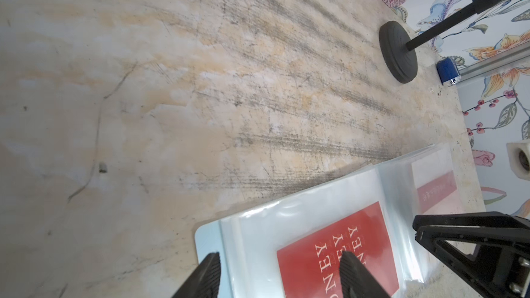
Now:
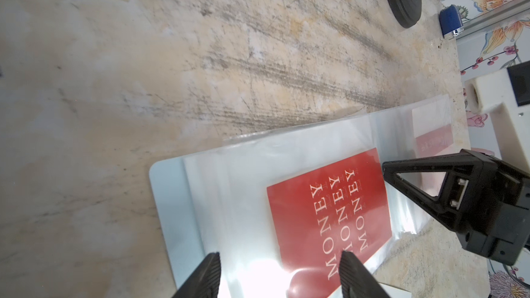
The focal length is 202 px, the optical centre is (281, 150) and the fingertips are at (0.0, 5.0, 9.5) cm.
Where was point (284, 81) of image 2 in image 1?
[296, 147]
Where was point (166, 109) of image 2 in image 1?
[207, 183]
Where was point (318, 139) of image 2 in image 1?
[324, 198]
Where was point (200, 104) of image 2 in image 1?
[232, 176]
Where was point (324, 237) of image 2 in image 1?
[330, 294]
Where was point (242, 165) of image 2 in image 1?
[263, 226]
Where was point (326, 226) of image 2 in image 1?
[332, 283]
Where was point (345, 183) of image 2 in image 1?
[349, 239]
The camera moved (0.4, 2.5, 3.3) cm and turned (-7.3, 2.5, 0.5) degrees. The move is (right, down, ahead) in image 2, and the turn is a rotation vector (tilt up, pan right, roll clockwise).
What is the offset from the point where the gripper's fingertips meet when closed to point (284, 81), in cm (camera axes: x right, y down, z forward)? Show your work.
Match in image 1: (296, 147)
Lens distortion: small, but non-square pixels can throw off triangulation
Depth by eye: about 16.5 cm
Right of the camera: about 0.2 cm
Down from the camera: about -5.3 cm
From the fingertips = (right, down, depth) - fingertips = (0.2, -5.3, 16.5) - (0.0, 5.0, 9.5) = (0.2, -10.3, 7.0) cm
Is that point where the fingertips would close? no
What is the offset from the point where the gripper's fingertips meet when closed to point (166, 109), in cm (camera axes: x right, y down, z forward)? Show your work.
Match in image 1: (207, 183)
Lens distortion: small, but non-square pixels can throw off triangulation
Depth by eye: about 11.1 cm
Right of the camera: about -6.3 cm
Down from the camera: about -2.1 cm
From the fingertips = (right, down, depth) - fingertips = (-6.3, -2.1, 11.1) - (0.0, 5.0, 9.5) = (-6.3, -7.1, 1.6) cm
Is that point where the fingertips would close? no
